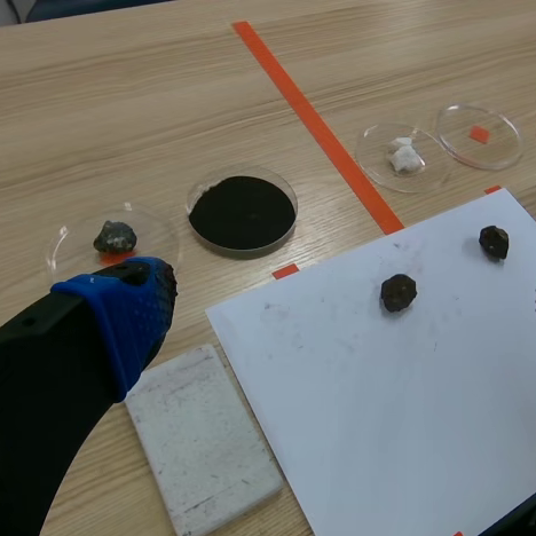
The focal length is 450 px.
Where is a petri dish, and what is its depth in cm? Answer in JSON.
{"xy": [477, 134], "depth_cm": 45.7}
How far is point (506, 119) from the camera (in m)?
0.477
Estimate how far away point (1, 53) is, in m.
0.434
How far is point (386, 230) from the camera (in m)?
0.378
